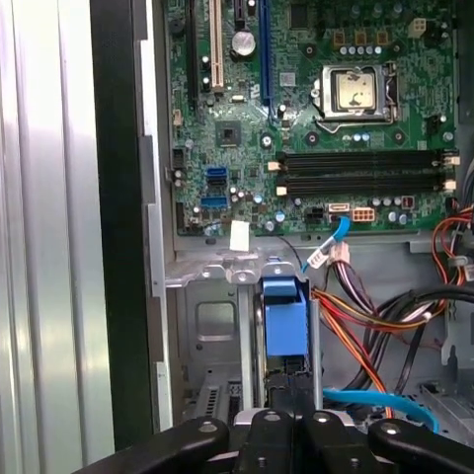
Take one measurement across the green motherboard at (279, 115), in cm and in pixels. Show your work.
True size ≈ 24.8 cm
Edge pixels: (170, 118), (454, 111)
Size in pixels = √((454 - 170)² + (118 - 111)²) = 284 px
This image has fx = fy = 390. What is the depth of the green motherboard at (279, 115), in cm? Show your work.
Depth = focal length · true size / size in pixels = 390 · 24.8 / 284 = 34.1 cm
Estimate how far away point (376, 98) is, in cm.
33.5
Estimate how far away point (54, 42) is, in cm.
34.6
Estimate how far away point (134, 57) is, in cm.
17.8
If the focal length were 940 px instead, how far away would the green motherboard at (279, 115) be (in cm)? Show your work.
Depth = focal length · true size / size in pixels = 940 · 24.8 / 284 = 82.1 cm
